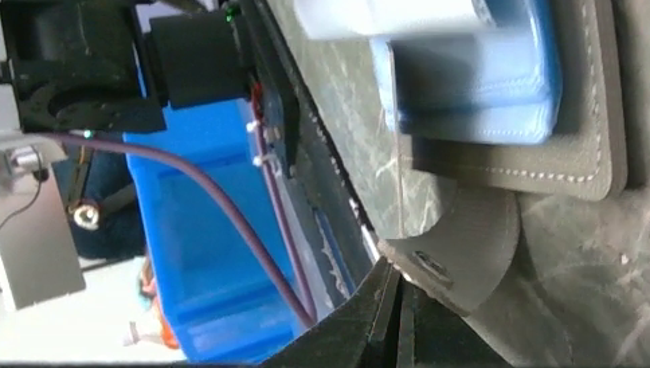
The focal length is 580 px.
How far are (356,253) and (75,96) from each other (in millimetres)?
192

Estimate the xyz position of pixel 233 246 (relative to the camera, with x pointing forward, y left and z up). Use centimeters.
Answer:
(54.8, 8.0, -5.7)

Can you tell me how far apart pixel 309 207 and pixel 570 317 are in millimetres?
259

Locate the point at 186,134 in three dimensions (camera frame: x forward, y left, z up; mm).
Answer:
(607, 133, 48)

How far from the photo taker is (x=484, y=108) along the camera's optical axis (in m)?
0.112

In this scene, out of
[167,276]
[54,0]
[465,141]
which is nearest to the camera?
[465,141]

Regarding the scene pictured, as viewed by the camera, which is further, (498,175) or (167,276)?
(167,276)

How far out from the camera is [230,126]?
61.1 cm

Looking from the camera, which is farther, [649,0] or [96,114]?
[96,114]

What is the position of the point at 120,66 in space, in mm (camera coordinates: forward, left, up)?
(372, 119, 70)

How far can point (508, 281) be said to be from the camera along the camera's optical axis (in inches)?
5.57

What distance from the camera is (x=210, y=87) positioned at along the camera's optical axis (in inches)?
16.00

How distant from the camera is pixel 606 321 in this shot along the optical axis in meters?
0.105

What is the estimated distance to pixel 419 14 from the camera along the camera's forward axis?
4.13 inches

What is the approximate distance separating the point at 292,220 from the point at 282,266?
75 mm

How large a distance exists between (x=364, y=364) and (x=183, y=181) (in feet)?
1.709

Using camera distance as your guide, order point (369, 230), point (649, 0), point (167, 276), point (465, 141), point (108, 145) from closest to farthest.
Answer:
point (649, 0) → point (465, 141) → point (369, 230) → point (108, 145) → point (167, 276)

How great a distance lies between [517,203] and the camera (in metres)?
0.128

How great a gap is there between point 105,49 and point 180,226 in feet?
0.720

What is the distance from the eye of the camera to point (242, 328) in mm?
595

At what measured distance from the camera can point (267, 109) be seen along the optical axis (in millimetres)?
398

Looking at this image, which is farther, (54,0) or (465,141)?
(54,0)

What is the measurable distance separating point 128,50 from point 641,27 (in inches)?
13.75
